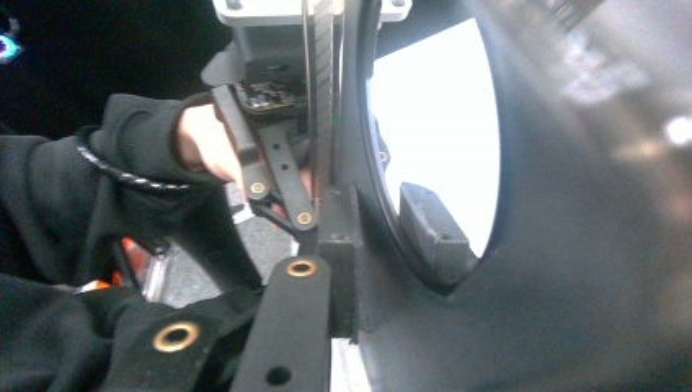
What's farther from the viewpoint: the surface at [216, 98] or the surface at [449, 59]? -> the surface at [449, 59]
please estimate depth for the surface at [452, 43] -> approximately 41.6 centimetres
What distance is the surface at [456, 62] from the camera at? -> approximately 38.9 centimetres
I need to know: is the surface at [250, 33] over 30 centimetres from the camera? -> no
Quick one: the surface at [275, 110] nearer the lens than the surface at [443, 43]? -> yes
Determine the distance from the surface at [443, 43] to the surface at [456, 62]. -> approximately 5.0 centimetres
